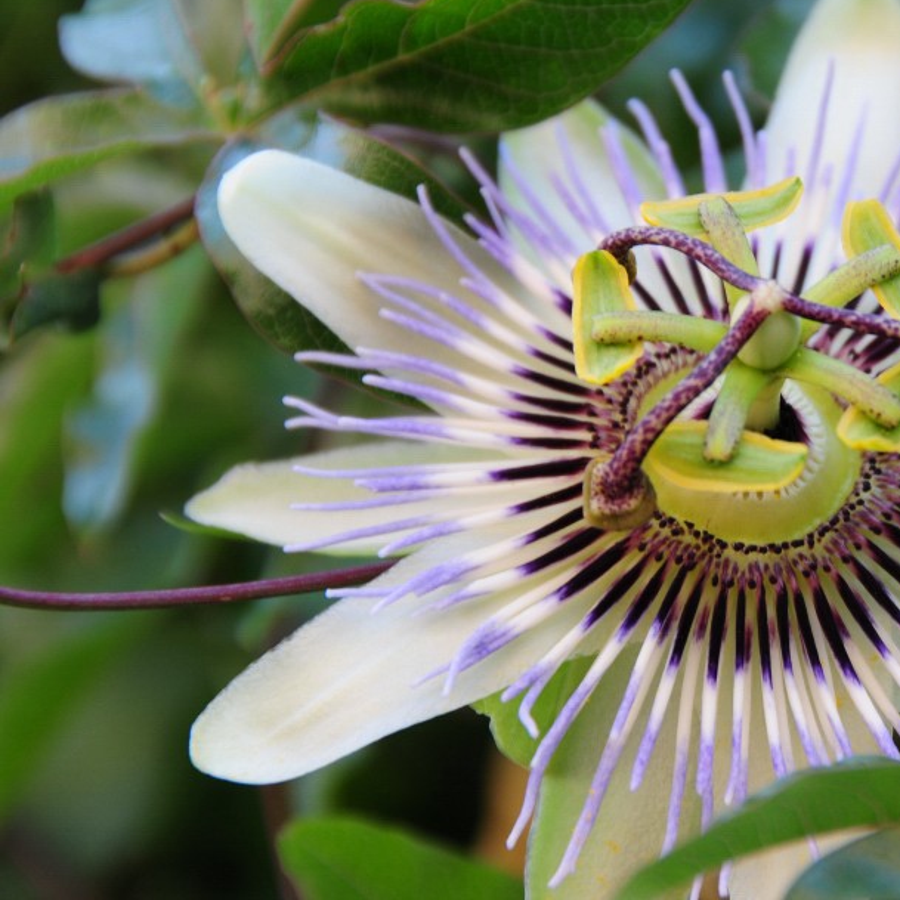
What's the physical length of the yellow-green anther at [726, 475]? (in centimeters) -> 1.1 centimeters
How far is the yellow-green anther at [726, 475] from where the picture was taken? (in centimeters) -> 16.9 centimeters
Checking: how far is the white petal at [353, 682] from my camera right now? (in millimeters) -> 171 millimeters
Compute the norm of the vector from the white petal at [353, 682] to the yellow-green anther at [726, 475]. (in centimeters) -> 3.2 centimeters
